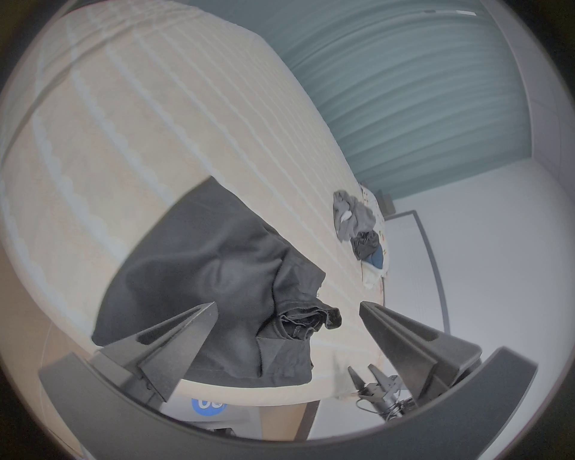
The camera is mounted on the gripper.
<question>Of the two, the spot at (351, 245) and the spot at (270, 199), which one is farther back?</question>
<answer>The spot at (351, 245).</answer>
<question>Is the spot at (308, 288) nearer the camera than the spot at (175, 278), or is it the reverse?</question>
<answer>The spot at (175, 278).</answer>
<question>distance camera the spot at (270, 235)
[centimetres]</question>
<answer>22.7 cm.</answer>
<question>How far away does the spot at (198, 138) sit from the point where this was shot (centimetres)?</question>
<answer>18.5 cm.</answer>
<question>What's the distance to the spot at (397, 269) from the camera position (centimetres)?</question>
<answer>103.7 cm.</answer>
